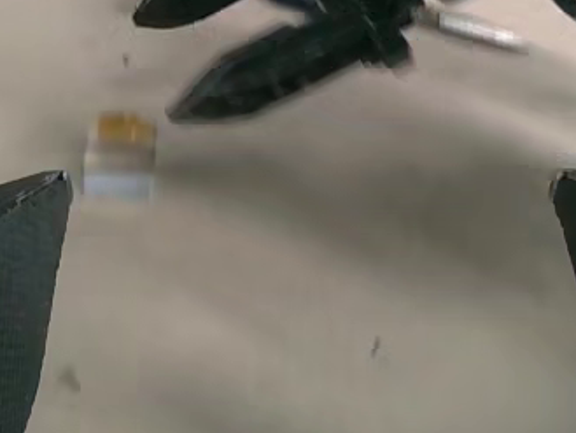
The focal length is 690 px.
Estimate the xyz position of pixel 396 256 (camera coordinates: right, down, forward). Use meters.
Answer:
(0.045, 0.016, 0.292)

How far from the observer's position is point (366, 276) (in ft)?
0.925

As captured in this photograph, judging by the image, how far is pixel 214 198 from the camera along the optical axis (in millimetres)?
290

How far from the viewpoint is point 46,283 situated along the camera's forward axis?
8.9 cm

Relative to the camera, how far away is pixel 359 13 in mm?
235

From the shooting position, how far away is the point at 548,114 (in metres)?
0.394

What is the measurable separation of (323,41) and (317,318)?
0.333 ft

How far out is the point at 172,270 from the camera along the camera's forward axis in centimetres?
26.1

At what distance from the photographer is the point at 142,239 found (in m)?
0.268

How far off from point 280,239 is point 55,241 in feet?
0.632

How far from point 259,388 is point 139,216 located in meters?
0.084

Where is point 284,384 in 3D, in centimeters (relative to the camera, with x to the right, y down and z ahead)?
(-0.1, 5.7, 24.1)

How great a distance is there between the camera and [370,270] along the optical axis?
0.284 m

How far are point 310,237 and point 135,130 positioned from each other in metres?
0.085

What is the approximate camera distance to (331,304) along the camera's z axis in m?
0.269

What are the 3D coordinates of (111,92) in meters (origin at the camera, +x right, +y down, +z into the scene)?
(-0.083, -0.059, 0.320)
